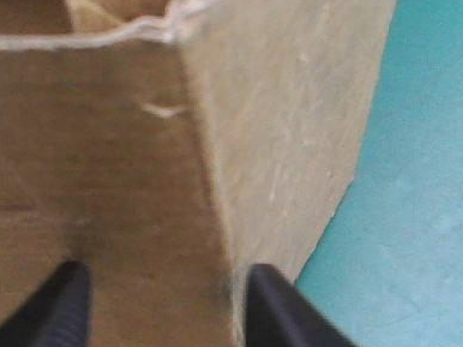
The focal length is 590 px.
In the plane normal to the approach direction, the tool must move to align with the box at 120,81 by 0.7 cm to the left and 5.3 cm up.
